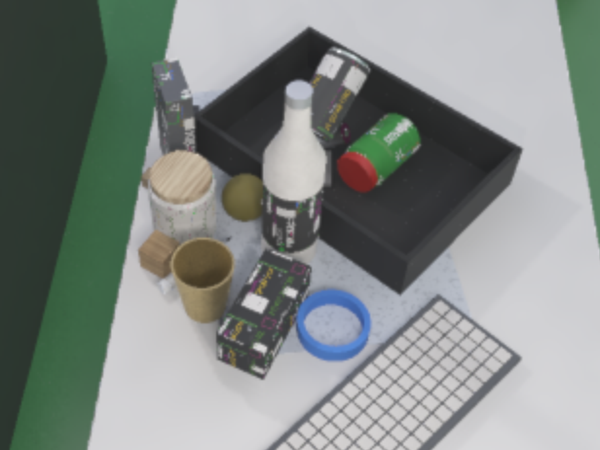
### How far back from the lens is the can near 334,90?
Around 1.31 meters

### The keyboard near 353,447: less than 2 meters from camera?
Yes

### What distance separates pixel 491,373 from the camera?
Around 1.18 meters

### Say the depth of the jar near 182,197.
Around 1.19 meters

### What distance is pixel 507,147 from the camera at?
Around 1.33 meters

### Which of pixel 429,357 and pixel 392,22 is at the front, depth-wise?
Pixel 429,357

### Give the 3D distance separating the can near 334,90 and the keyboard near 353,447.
Around 0.49 meters

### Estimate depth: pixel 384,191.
Around 1.36 meters

